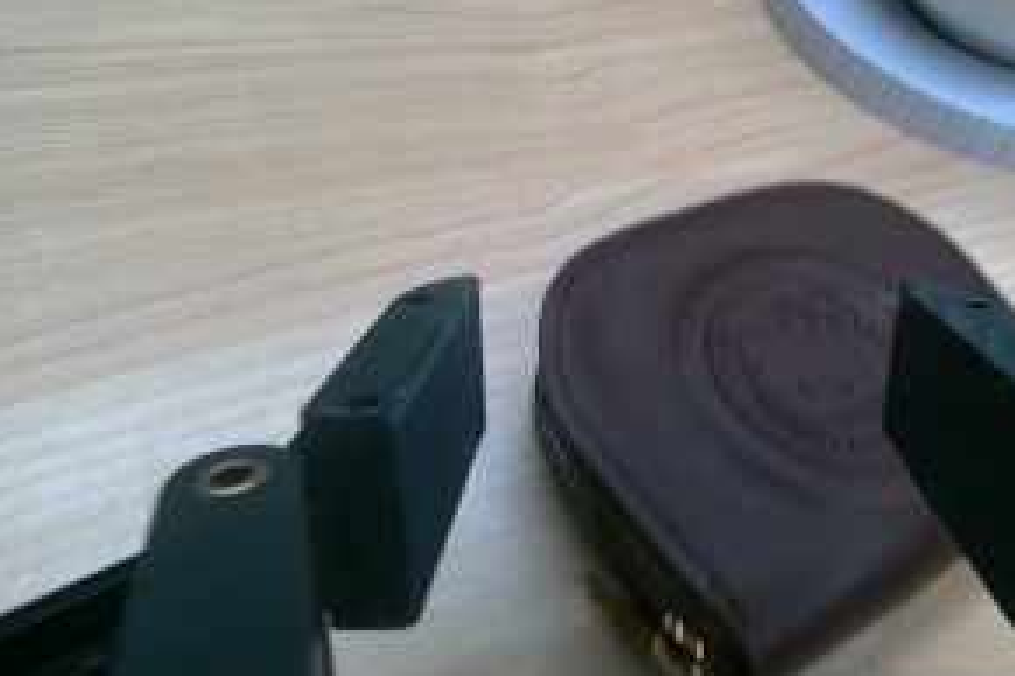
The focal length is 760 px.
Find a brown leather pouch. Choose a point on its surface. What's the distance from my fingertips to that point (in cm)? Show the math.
Where the fingertips would meet: at (685, 334), depth ≈ 11.2 cm
Brown leather pouch: at (715, 323), depth ≈ 14.7 cm
Forward = object depth − fingertip depth = 14.7 − 11.2 = 3.5 cm
Right of the fingertips ≈ 0.9 cm
Down from the fingertips ≈ 0.0 cm
Total distance = √(forward² + right² + down²) = √(3.5² + 0.9² + 0.0²) = 3.6 cm
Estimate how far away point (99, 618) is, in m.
0.060
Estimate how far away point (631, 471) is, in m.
0.125
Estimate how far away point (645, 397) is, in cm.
13.3
